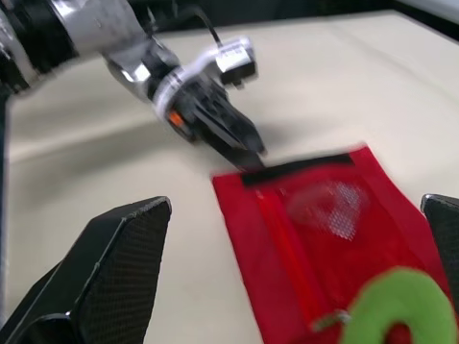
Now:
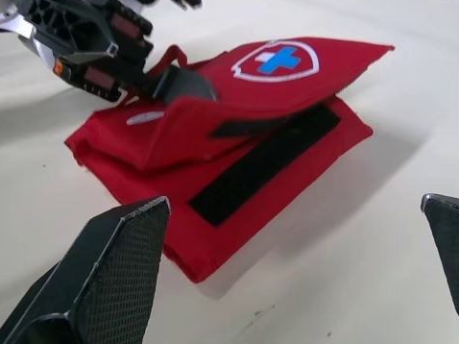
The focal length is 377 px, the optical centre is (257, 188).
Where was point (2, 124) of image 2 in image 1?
[168, 226]
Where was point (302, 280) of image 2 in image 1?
out of view
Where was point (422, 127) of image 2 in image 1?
out of view
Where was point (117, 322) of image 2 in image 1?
on the gripper
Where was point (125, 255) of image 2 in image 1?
on the gripper
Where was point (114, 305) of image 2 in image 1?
on the gripper
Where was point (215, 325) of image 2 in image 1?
out of view
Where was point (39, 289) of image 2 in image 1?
on the gripper
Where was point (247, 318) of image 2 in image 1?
out of view
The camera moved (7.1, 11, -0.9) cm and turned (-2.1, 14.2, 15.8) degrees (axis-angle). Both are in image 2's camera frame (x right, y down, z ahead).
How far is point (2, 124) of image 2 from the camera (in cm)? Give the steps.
Same point in image 1: (168, 226)
Lens distortion: small
Without the rotation = (168, 226) rotated by (2.1, -14.2, -15.8) degrees = (77, 253)
Shift in y = 253 - 124 = 129 px
Pixels from centre = 253 - 188 = 65 px
Depth = (focal length * move down - pixels from centre * move ahead) / shift = (377 * 11 - 65 * (-0.9)) / 129 = (4147 - (-58.5)) / 129 = 4205.5 / 129 = 32.6 cm
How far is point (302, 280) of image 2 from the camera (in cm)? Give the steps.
Same point in image 1: out of view, so can't triangulate
Estimated depth ≈ 20.8 cm
